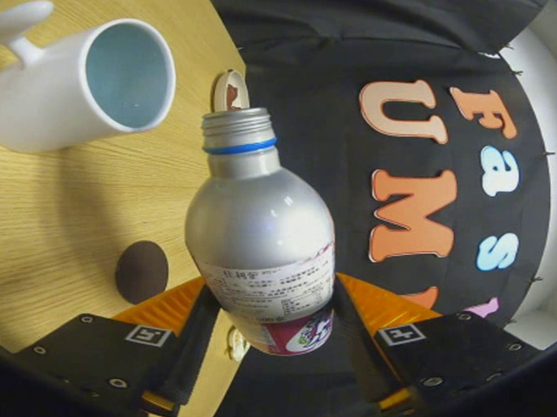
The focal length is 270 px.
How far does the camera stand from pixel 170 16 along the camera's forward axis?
252 millimetres

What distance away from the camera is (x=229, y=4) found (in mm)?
508

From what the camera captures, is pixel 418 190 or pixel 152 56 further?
pixel 418 190

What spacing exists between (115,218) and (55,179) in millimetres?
86

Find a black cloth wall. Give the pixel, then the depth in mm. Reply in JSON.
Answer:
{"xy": [343, 12], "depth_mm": 553}

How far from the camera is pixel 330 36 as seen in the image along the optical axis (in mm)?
642

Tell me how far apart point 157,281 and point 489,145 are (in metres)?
1.012

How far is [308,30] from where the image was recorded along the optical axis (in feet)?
2.039

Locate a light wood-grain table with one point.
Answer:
[9, 207]

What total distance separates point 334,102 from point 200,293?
0.779 metres

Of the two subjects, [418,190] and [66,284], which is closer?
[66,284]

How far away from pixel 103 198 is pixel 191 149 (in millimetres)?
196

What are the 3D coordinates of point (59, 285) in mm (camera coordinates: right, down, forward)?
(-169, 76, 146)

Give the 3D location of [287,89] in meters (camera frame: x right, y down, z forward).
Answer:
(0.030, -0.428, 0.763)

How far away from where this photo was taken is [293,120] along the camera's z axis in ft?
2.541

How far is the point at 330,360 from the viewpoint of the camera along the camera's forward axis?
80.7 cm

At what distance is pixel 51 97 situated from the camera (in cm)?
6.4

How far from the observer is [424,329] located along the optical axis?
7.9 cm

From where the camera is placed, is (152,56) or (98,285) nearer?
(152,56)
